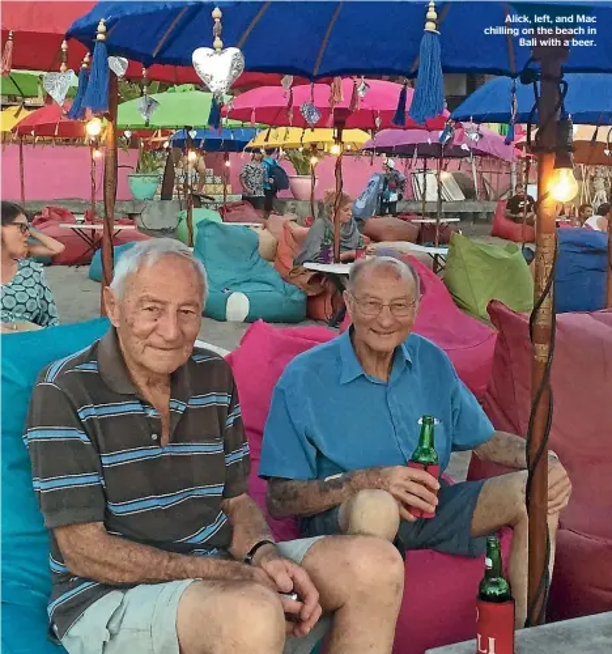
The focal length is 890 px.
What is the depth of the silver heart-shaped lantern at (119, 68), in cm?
325.7
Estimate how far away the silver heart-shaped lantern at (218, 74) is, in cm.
256.4
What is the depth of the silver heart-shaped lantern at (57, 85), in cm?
356.0
